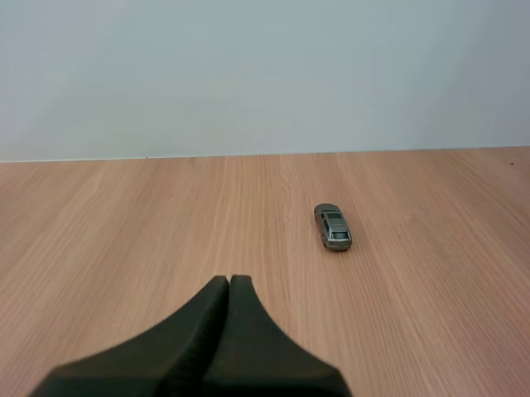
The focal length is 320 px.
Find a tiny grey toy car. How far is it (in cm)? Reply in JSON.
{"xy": [335, 233], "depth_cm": 30.5}
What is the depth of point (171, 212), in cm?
37.3
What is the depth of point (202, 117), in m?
0.457
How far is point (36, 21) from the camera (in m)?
0.382
